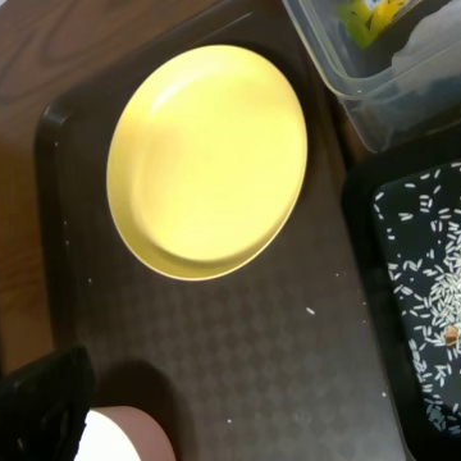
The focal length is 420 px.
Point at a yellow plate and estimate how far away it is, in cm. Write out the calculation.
Position in the image: (209, 153)
Opposite edges: (168, 276), (244, 48)
Span in the image = √((244 - 168)² + (276 - 48)²) = 240 px
Real span ≈ 18.6 cm
Distance = focal length · real span / span in the image = 420 · 18.6 / 240 = 32.6 cm
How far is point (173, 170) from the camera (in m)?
0.35
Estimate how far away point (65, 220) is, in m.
0.40
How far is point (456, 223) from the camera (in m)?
0.26
